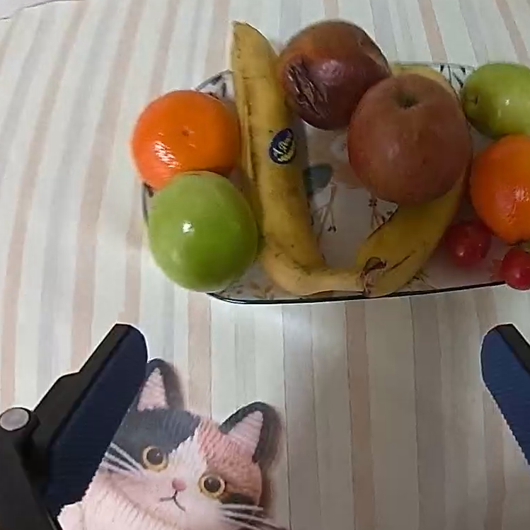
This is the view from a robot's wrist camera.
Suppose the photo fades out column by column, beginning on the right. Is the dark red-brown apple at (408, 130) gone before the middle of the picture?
Yes.
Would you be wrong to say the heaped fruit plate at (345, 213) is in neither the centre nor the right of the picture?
Yes.
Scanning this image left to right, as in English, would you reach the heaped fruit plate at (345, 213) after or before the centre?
After.
